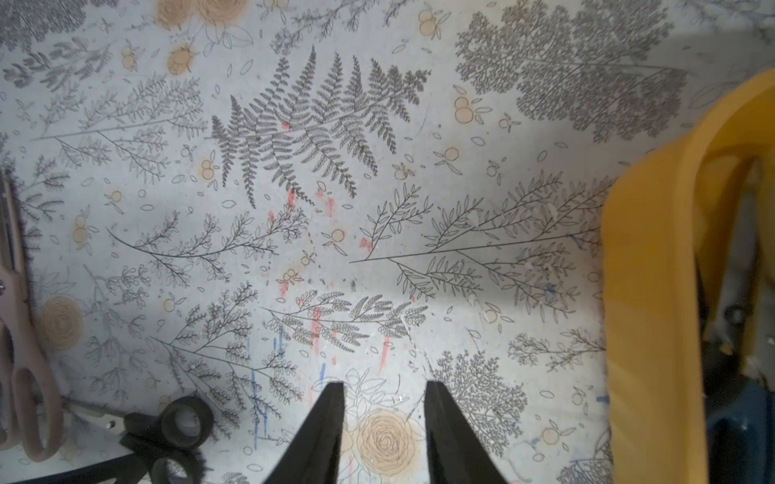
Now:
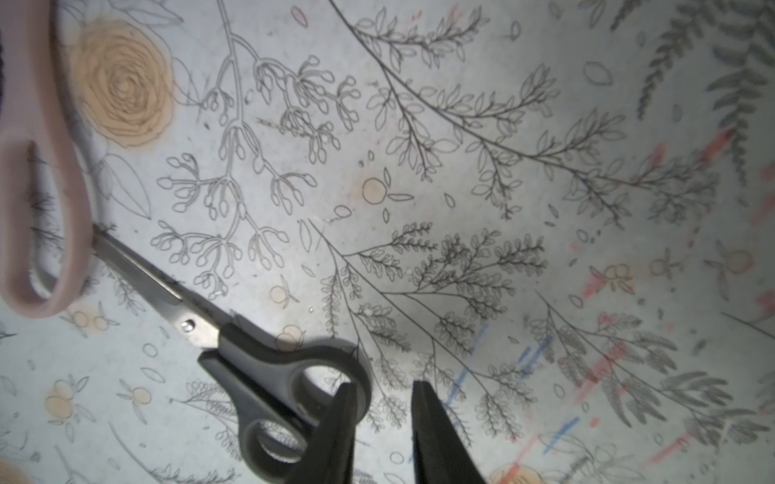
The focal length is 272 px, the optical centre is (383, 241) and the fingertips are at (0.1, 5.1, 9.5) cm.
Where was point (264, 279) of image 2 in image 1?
[141, 378]
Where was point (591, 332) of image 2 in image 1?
[298, 311]
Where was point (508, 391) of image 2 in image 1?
[280, 369]
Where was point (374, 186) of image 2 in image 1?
[168, 303]
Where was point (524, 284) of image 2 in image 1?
[252, 307]
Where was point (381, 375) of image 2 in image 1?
[214, 399]
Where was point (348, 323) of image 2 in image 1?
[186, 379]
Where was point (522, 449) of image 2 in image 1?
[308, 402]
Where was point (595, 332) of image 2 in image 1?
[299, 310]
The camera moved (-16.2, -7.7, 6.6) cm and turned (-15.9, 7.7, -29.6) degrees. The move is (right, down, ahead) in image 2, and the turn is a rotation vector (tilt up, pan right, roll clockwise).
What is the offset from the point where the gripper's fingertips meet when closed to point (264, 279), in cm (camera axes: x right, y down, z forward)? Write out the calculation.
Same point in image 1: (141, 378)
Lens distortion: small
With the camera's turn undone = (141, 378) rotated by (15.9, -7.7, 29.6) degrees = (55, 152)
Parallax in x = 55 - 264 = -209 px
Pixels from centre = 55 - 383 = -328 px
Depth = (focal length * move right - pixels from centre * move ahead) / parallax = (272 * (-16.2) - (-328) * 6.6) / (-209) = (-4406.4 - (-2164.8)) / (-209) = -2241.6 / (-209) = 10.7 cm
Right of the camera = (x - centre x) * depth / focal length = (264 - 383) * 10.7 / 272 = -4.7 cm
Down from the camera = (y - centre y) * depth / focal length = (279 - 241) * 10.7 / 272 = 1.5 cm
From the fingertips = (right, down, depth) - fingertips = (-4.7, 1.5, 10.7) - (0.1, 5.1, 9.5) = (-4.8, -3.6, 1.2) cm
Is that point where the fingertips would close? no
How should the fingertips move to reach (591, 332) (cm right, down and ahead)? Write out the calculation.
Same point in image 1: (298, 311)
Lens distortion: small
With the camera's turn undone = (298, 311) rotated by (15.9, -7.7, 29.6) degrees = (253, 176)
Parallax in x = 253 - 591 = -338 px
Pixels from centre = 253 - 383 = -130 px
Depth = (focal length * move right - pixels from centre * move ahead) / parallax = (272 * (-16.2) - (-130) * 6.6) / (-338) = (-4406.4 - (-858)) / (-338) = -3548.4 / (-338) = 10.5 cm
Right of the camera ~ 8.1 cm
Down from the camera ~ 3.3 cm
From the fingertips = (right, down, depth) - fingertips = (8.1, 3.3, 10.5) - (0.1, 5.1, 9.5) = (8.0, -1.8, 1.0) cm
Is that point where the fingertips would close? no
